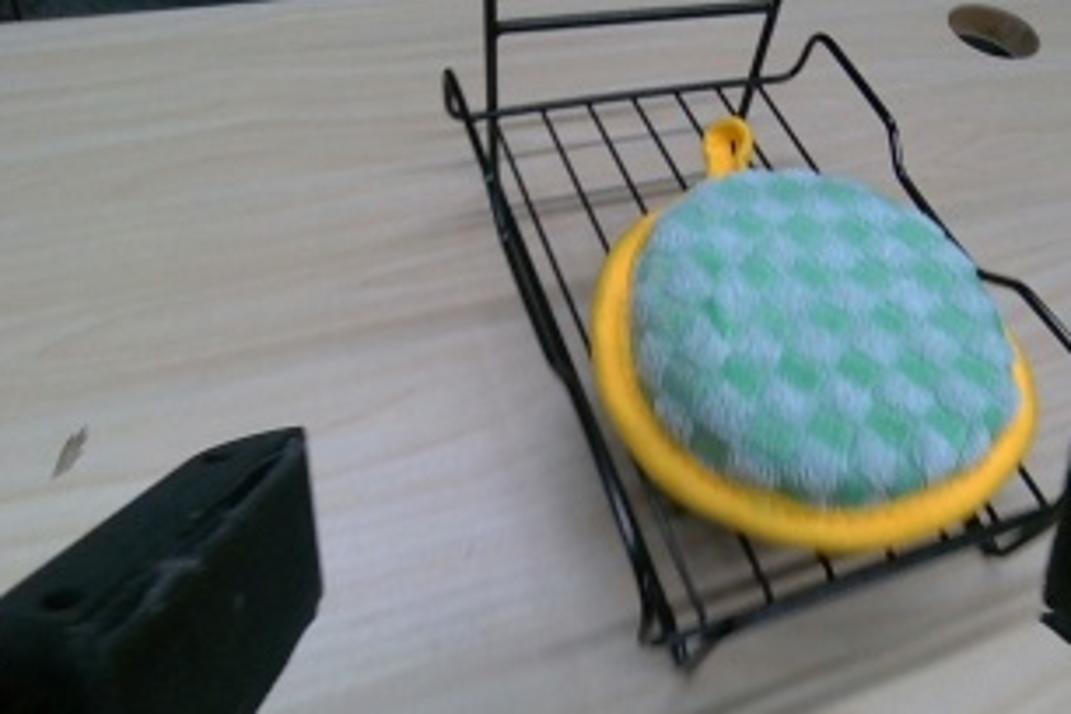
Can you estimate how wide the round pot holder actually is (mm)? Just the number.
119
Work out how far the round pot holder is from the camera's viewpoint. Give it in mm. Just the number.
182
